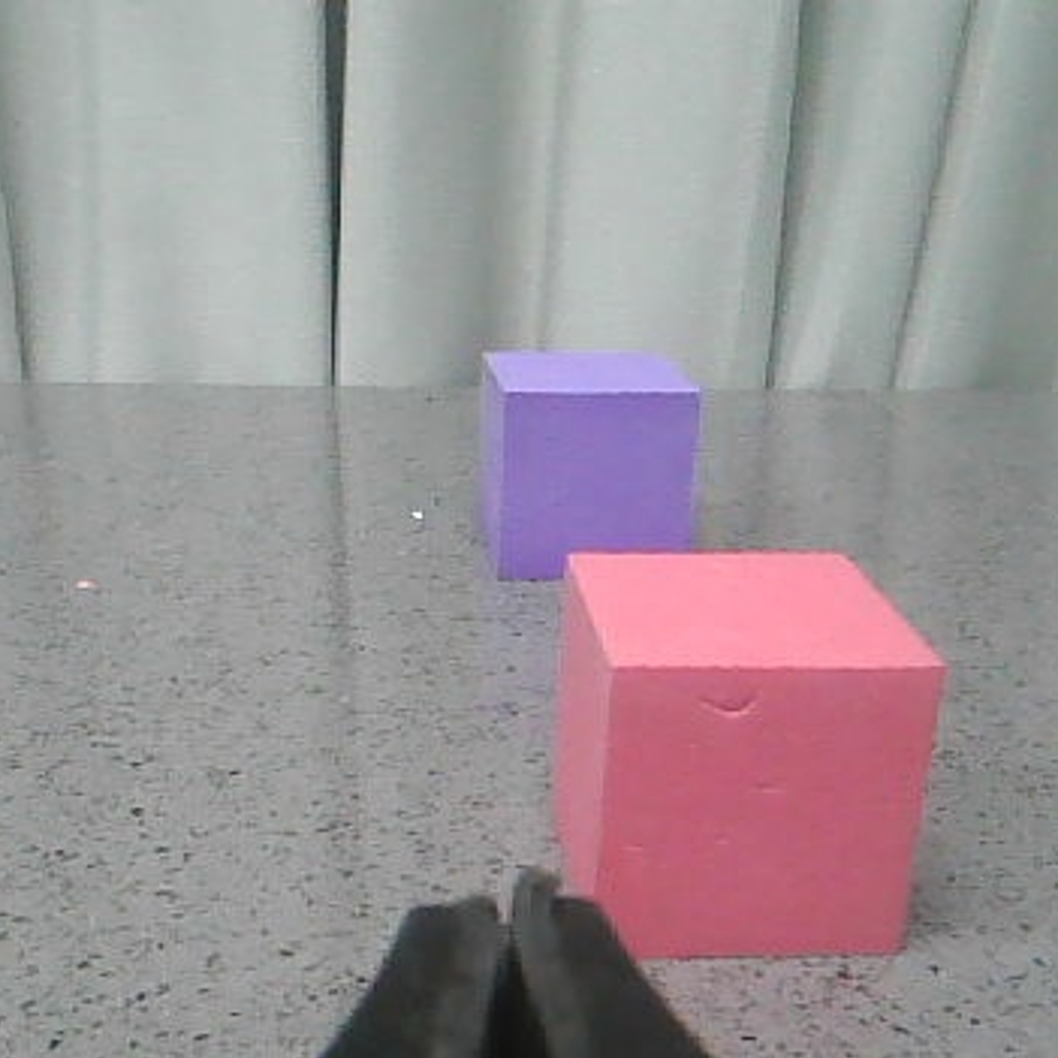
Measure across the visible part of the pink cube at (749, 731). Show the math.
Real size ≈ 7.9 cm
Edges: (737, 954), (759, 557)
Size in the image = √((759 - 737)² + (954 - 557)²) = 398 px
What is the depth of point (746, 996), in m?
0.27
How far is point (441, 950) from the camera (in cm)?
10.9
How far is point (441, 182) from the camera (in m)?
0.68
